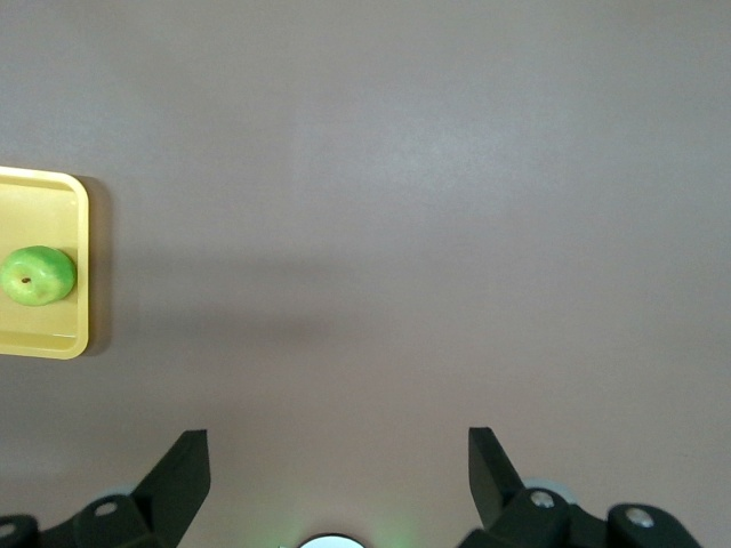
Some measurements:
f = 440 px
### At which pixel can you see the apple, and how far away, in mm?
(x=37, y=275), 574 millimeters

### Give me the range from the camera to the tray.
653 millimeters

